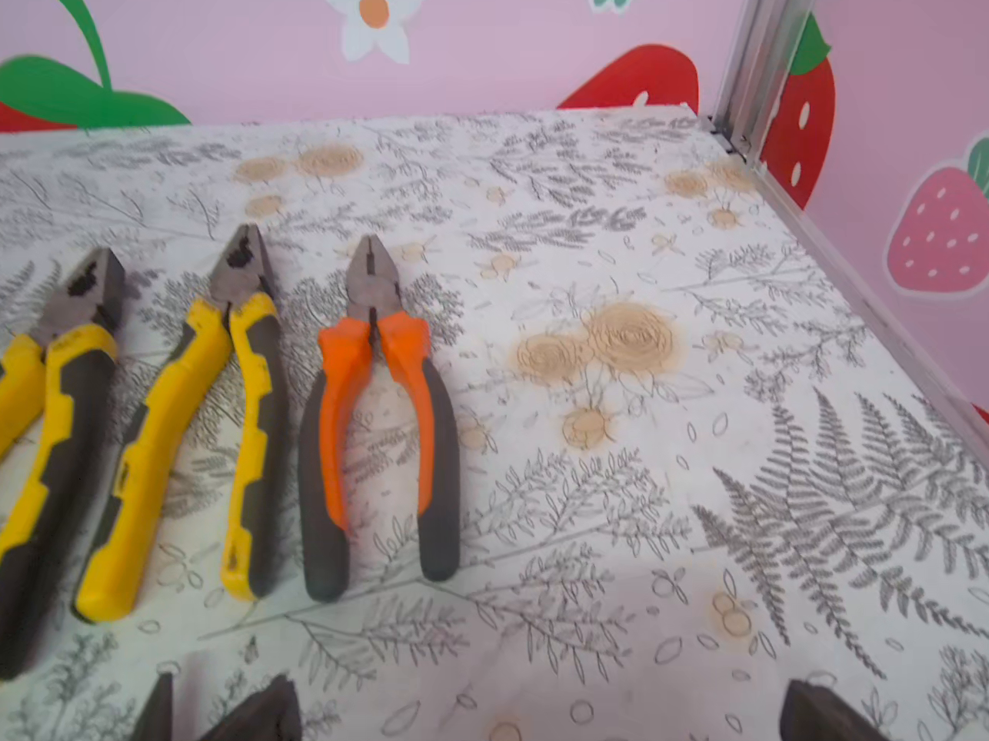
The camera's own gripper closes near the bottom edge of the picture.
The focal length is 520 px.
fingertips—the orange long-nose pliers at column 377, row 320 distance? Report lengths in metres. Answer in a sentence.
The orange long-nose pliers at column 377, row 320 are located 0.159 m from the end effector's fingertips.
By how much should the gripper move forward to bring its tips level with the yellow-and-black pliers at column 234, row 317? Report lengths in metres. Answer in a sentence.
The forward distance from the fingertips along the gripper's pointing direction to the yellow-and-black pliers at column 234, row 317 is 0.142 m.
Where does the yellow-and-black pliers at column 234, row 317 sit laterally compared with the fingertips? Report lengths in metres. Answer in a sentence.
The left/right gap between the gripper fingers and the yellow-and-black pliers at column 234, row 317 measures 0.122 m left.
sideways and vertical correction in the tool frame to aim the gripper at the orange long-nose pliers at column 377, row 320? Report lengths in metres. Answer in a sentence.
To line the gripper up with the orange long-nose pliers at column 377, row 320 in its own frame, it should move 0.064 m left and 0.031 m up.
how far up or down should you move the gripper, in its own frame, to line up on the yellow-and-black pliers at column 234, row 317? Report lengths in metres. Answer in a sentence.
In the wrist view, the vertical jog that puts the tool tip in line with the yellow-and-black pliers at column 234, row 317 is 0.032 m up.
